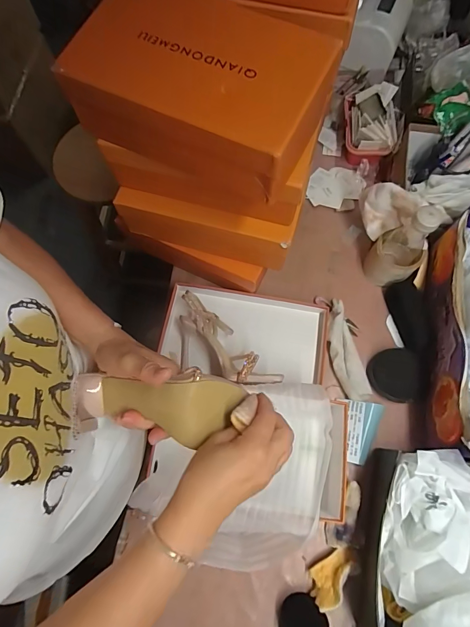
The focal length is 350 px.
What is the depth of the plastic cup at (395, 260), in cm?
67.1
